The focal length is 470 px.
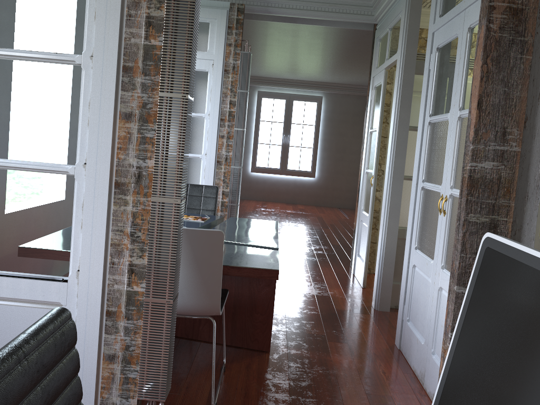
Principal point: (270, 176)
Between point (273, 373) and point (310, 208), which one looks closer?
point (273, 373)

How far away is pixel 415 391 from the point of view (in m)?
2.69

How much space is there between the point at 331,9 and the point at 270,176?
672 centimetres

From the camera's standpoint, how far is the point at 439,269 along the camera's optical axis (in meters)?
2.65

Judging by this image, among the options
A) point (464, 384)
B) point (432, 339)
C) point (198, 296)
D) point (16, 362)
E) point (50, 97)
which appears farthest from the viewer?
point (432, 339)

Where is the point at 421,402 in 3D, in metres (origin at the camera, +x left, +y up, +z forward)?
(-0.84, -1.24, 2.57)

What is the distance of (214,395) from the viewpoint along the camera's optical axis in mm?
2454

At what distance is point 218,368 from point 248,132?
8977mm

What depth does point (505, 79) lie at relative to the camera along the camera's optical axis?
5.49 ft

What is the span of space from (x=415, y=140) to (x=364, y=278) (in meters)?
1.51

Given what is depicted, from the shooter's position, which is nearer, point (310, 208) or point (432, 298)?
point (432, 298)

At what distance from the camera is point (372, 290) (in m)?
4.65

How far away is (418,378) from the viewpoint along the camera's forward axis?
111 inches

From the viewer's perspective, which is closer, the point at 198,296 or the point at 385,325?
the point at 198,296

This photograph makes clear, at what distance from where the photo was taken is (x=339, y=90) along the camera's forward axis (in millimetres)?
11283

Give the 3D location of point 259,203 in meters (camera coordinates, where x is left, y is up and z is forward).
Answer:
(0.25, -0.64, 10.90)

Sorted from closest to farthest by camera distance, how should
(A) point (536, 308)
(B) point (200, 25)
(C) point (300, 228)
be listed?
(A) point (536, 308) < (B) point (200, 25) < (C) point (300, 228)

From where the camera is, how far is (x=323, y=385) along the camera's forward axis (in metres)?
2.67

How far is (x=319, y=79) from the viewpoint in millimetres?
10905

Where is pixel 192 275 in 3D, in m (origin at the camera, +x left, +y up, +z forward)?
(0.37, -0.47, 2.23)

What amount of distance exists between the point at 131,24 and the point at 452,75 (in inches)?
74.0

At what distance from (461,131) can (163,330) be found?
6.02ft

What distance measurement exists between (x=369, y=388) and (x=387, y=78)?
11.4 ft
